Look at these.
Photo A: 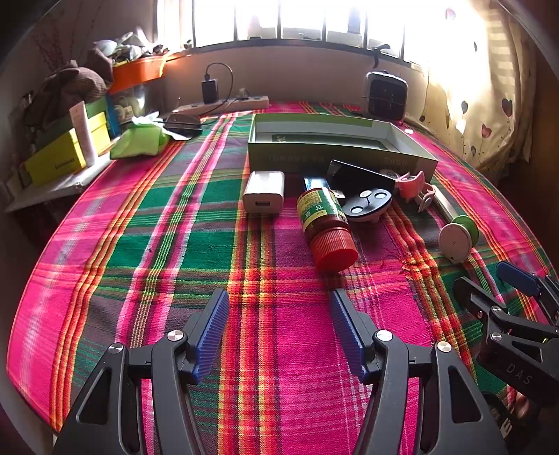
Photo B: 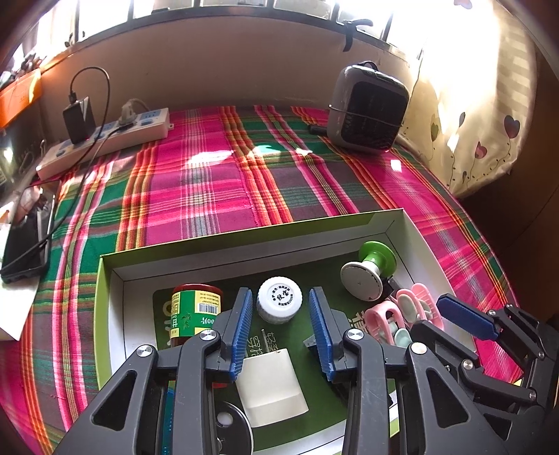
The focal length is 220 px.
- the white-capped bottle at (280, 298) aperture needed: 2.6 cm
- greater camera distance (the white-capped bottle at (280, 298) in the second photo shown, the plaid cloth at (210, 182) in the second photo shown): the plaid cloth
